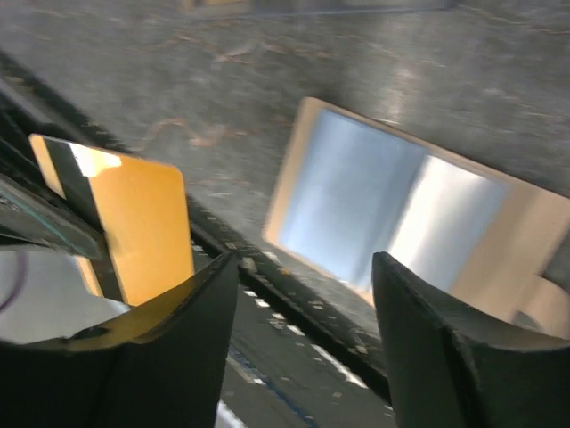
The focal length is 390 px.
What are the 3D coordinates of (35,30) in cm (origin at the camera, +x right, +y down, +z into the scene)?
(-25.7, -18.9, 41.1)

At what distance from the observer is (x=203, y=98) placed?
296mm

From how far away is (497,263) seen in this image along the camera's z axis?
199mm

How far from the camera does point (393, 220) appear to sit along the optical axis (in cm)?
22.0

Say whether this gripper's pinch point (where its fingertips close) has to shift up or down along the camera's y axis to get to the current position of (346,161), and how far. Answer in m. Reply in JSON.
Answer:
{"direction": "up", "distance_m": 0.049}

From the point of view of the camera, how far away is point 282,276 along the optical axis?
286 mm

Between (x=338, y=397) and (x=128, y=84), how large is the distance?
0.308 metres

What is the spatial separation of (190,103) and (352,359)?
22.7cm

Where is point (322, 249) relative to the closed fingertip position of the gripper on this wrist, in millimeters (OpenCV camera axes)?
(17, 5, 97)

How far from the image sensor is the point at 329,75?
0.772ft

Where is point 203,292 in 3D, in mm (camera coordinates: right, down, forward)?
(-21, 20, 101)

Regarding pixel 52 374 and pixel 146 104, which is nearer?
pixel 52 374

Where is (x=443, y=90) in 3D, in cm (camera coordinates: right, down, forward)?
(8.5, -6.6, 20.1)

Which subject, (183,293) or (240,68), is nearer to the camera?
(183,293)

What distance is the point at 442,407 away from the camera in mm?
71

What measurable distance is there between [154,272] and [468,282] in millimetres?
164

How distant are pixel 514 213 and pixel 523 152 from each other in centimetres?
3.1

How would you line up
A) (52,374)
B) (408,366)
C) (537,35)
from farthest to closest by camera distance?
(537,35) > (408,366) > (52,374)

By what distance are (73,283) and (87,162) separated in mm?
373

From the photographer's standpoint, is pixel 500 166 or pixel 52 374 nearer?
pixel 52 374

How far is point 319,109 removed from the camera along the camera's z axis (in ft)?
0.796

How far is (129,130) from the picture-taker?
352 mm

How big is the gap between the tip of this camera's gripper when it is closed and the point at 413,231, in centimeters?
9.3

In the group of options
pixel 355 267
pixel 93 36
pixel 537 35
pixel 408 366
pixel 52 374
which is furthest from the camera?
pixel 93 36

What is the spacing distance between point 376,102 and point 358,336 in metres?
0.155

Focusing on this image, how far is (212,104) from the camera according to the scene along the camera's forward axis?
0.293m

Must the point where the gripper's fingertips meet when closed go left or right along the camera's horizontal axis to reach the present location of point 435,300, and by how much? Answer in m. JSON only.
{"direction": "right", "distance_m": 0.029}
